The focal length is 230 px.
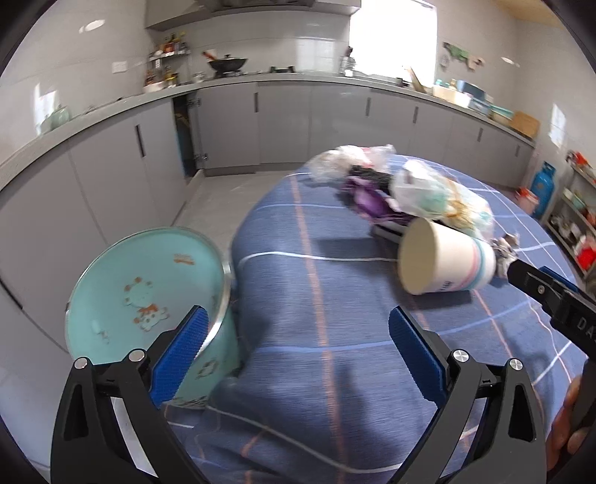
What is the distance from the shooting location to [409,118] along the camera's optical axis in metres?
1.472

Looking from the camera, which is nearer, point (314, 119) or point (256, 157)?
point (314, 119)

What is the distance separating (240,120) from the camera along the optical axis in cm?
143.4

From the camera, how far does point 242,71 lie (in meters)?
1.574

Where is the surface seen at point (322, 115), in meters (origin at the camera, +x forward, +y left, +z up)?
(1.472, -0.173, 0.933)

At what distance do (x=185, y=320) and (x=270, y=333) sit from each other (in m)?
0.067

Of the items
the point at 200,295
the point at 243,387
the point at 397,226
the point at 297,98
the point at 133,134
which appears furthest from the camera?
the point at 297,98

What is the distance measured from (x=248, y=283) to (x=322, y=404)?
110mm

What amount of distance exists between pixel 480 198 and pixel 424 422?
231 mm

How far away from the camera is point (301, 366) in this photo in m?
0.129

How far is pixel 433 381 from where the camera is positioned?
0.061m

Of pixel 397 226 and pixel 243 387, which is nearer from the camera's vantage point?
pixel 243 387

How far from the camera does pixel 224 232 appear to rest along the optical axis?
3.957ft

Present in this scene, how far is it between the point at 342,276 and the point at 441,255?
0.284 ft

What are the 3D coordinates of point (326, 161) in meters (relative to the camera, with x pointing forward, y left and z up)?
(0.301, -0.039, 0.115)

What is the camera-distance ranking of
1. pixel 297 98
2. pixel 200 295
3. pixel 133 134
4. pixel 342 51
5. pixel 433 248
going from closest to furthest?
pixel 433 248 → pixel 200 295 → pixel 133 134 → pixel 297 98 → pixel 342 51

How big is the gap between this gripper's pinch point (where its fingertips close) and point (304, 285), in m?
0.049

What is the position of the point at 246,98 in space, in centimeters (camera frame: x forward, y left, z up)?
(133.0, 36.0, 101.4)

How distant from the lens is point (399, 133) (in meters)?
1.565

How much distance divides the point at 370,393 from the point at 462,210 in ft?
0.612

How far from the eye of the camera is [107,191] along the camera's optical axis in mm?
563

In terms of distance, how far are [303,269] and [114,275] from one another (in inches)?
10.82

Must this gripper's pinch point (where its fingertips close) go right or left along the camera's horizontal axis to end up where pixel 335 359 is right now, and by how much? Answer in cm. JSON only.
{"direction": "right", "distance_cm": 2.4}

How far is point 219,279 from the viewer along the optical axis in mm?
246

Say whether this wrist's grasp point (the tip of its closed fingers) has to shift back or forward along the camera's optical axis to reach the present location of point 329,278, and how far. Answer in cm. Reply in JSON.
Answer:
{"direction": "forward", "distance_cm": 6.0}

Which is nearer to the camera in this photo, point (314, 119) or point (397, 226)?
point (397, 226)

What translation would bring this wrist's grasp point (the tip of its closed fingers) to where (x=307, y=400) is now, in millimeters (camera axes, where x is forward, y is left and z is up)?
(-17, -6, -57)
